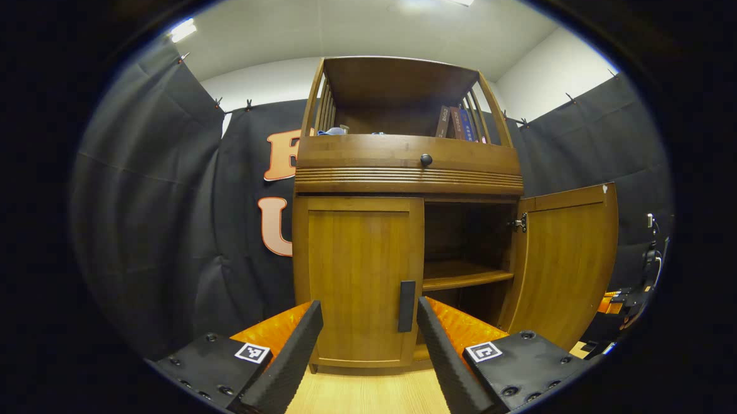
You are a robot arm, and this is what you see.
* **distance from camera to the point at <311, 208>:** 41 cm
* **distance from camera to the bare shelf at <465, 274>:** 47 cm
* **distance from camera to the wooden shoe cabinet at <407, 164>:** 41 cm
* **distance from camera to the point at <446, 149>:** 42 cm
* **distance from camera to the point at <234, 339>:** 7 cm
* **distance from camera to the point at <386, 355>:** 37 cm
